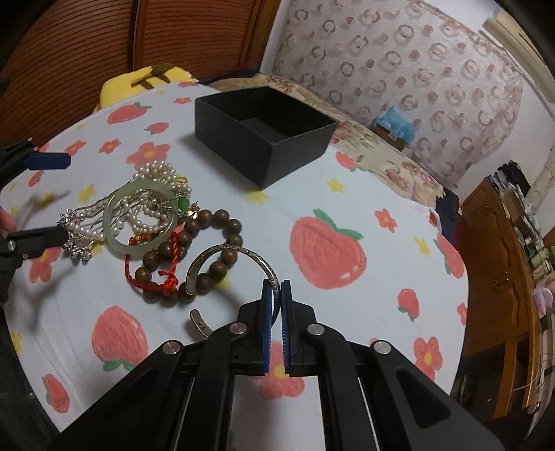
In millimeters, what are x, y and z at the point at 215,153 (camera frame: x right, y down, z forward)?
(-72, -95, 233)

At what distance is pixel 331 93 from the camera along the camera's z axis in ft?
5.552

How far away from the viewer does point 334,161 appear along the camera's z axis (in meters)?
0.283

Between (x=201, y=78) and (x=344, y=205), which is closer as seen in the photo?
(x=344, y=205)

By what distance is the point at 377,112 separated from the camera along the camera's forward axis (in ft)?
5.151

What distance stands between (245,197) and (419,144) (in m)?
2.017

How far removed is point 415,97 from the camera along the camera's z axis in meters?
1.272

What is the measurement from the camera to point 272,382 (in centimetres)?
12.1

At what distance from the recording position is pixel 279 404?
0.370 ft

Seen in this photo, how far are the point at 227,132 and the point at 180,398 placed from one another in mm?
217

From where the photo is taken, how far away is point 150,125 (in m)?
0.245

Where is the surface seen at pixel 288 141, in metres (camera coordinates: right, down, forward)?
(0.011, -0.084, 0.182)

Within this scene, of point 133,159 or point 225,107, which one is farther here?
point 225,107

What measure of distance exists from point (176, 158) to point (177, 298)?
6.41 inches

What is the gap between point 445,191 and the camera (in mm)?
1014

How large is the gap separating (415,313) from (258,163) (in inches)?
8.68
